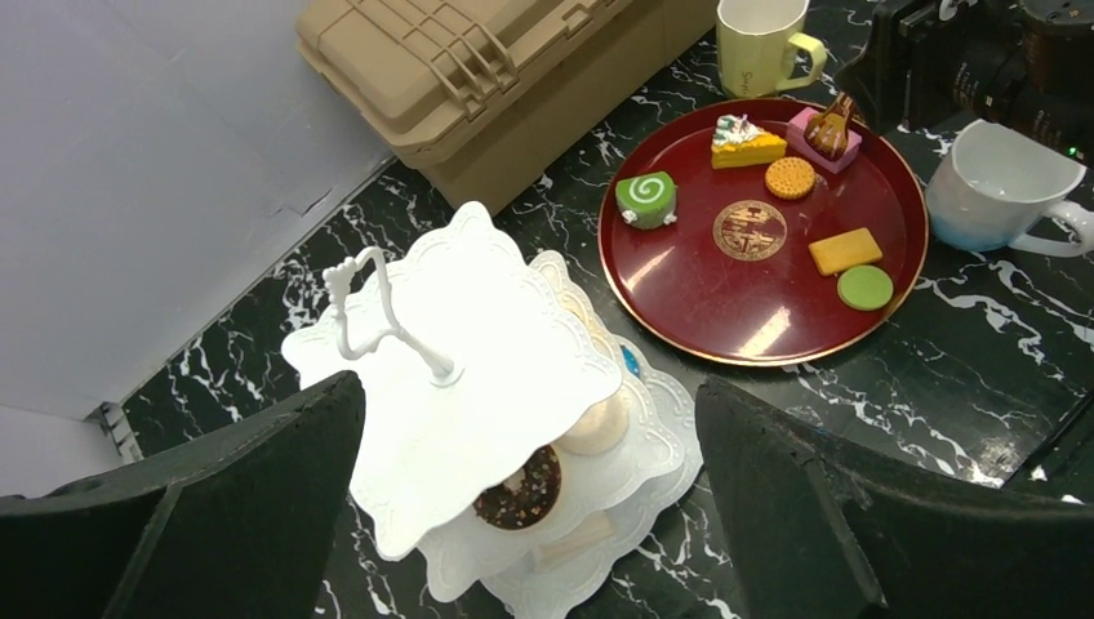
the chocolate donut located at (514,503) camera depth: 0.365 m
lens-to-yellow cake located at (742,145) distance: 0.567 m
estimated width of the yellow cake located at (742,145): 0.044 m
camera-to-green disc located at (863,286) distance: 0.505 m
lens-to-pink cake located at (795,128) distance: 0.563 m
